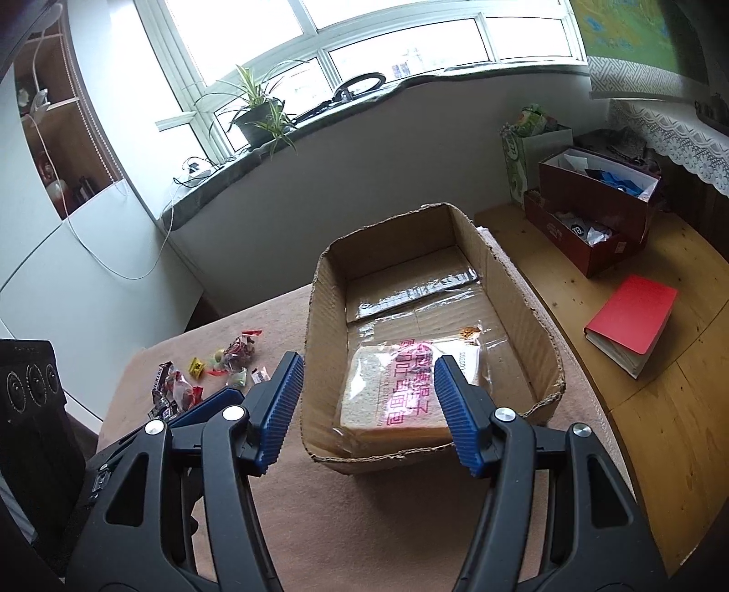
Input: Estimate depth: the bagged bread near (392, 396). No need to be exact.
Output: Close to 7 in.
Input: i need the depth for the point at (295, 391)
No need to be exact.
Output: About 4 in.
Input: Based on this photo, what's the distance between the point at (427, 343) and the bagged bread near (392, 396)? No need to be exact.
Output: Straight line: 2 in.
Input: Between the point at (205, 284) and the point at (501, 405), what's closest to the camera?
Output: The point at (501, 405) is nearer the lens.
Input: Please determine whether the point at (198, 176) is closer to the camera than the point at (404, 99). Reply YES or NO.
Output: NO.
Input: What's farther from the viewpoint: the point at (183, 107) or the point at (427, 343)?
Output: The farther one is the point at (183, 107).
